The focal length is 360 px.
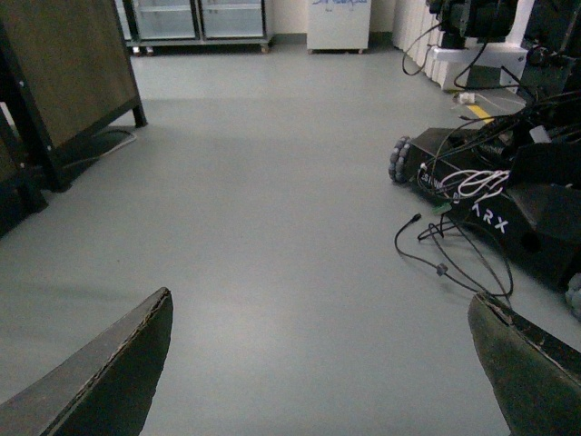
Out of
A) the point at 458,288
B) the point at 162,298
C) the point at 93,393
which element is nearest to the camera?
the point at 93,393

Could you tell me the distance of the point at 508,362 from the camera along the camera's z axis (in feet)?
0.273

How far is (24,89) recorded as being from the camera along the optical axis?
1.056m

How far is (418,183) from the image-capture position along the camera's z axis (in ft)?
3.259

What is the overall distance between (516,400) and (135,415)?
0.086 metres

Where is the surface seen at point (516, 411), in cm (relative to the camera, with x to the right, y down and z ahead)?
(5.1, 4.3, 8.2)

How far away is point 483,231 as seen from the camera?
3.004ft

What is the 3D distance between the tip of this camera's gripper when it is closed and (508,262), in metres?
0.861

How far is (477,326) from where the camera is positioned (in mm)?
95

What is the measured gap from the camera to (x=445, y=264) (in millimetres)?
843

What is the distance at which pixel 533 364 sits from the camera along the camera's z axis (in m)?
0.076

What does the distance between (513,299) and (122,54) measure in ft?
5.638

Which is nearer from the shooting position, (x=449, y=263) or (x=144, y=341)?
(x=144, y=341)

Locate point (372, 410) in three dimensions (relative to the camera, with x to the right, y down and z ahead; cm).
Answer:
(13.1, 30.0, 57.4)

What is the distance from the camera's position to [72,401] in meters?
0.061

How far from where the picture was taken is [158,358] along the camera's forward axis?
0.089 metres

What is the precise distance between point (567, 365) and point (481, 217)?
869 millimetres

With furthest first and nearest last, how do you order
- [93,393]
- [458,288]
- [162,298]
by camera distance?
[458,288] > [162,298] > [93,393]

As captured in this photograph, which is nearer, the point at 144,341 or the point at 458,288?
the point at 144,341

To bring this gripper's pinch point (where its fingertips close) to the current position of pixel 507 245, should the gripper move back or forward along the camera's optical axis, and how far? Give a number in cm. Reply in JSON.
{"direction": "forward", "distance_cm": 69.8}

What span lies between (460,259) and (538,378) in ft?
2.846

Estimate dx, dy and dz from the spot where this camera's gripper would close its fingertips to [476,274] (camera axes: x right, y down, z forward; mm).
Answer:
(412, 97, 715)

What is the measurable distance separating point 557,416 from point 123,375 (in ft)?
0.288

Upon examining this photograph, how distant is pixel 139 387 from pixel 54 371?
2.0 cm

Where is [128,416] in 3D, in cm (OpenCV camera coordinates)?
(-3.5, 4.2, 7.8)

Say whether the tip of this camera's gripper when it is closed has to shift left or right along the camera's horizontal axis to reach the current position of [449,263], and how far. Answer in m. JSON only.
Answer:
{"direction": "right", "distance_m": 0.366}

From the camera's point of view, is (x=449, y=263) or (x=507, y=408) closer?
(x=507, y=408)
